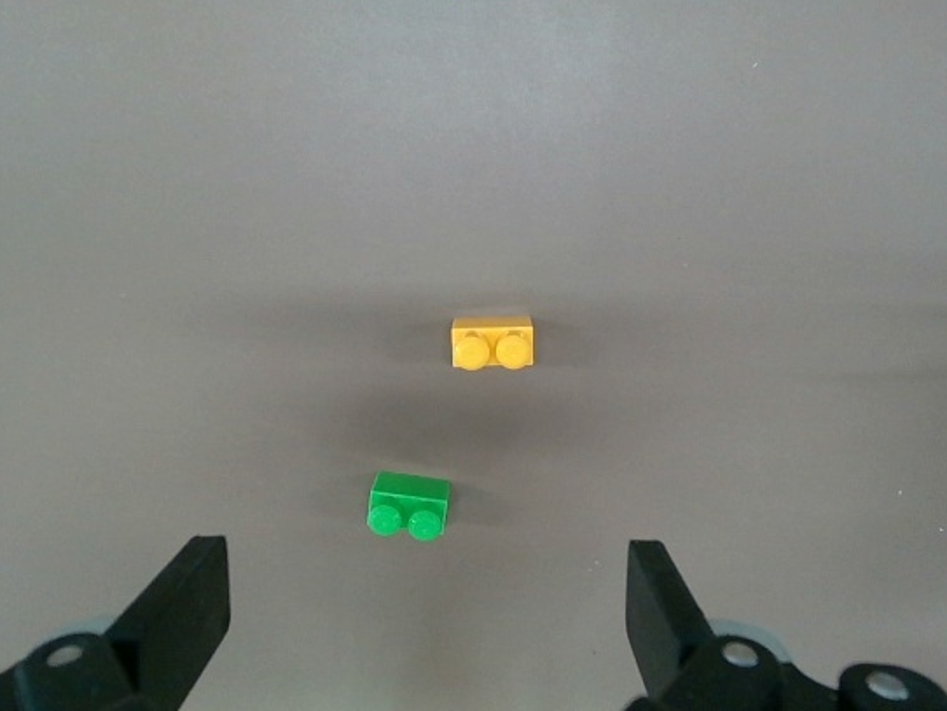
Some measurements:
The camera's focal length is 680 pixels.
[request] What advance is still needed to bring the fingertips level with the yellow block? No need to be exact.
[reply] ~14 inches.
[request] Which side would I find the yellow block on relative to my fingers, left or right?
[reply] Right.
